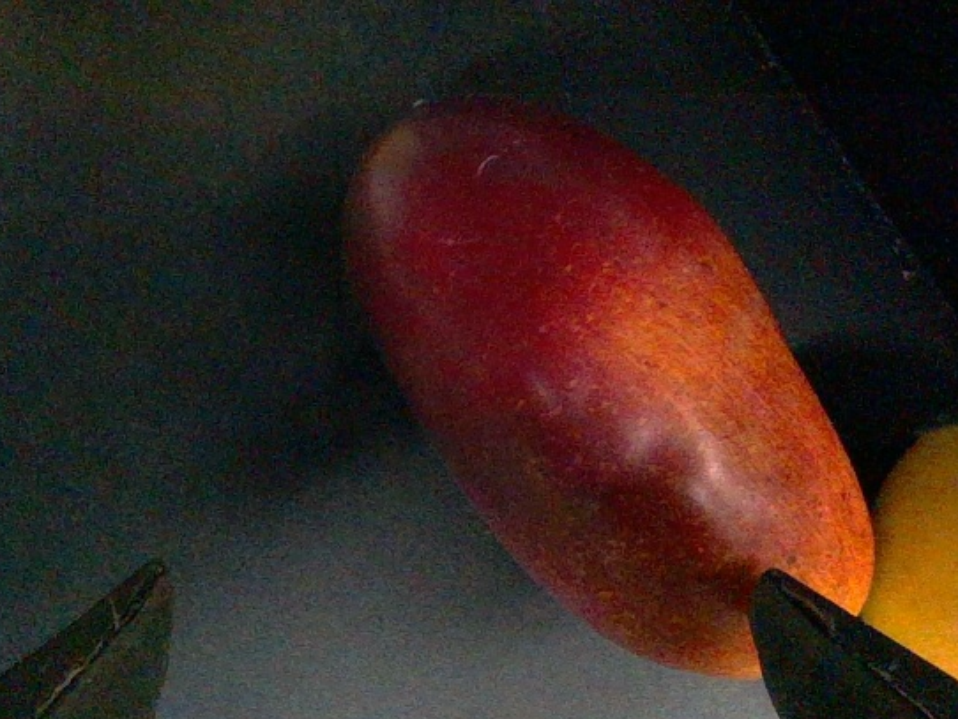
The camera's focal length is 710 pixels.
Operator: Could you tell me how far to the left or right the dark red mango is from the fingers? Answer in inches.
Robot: 0.8 to the right
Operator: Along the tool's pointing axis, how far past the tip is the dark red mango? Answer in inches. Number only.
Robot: 0.6
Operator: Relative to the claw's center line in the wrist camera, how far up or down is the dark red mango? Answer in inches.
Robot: 1.0 up
